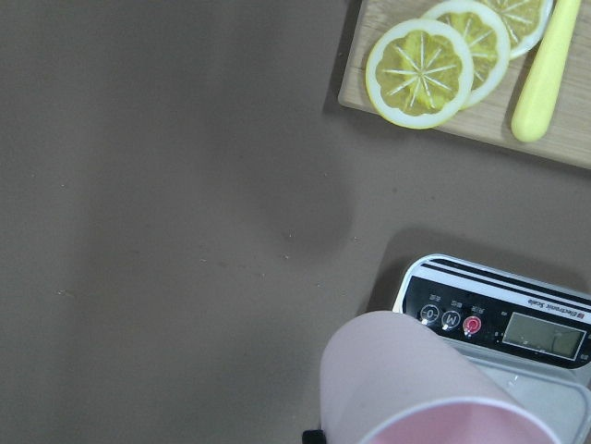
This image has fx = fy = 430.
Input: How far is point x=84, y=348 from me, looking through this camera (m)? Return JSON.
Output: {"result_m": 0.283}
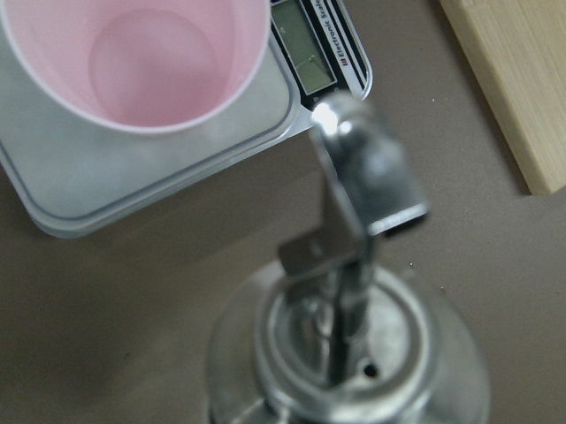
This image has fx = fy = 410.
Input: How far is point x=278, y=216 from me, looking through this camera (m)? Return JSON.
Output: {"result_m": 0.255}
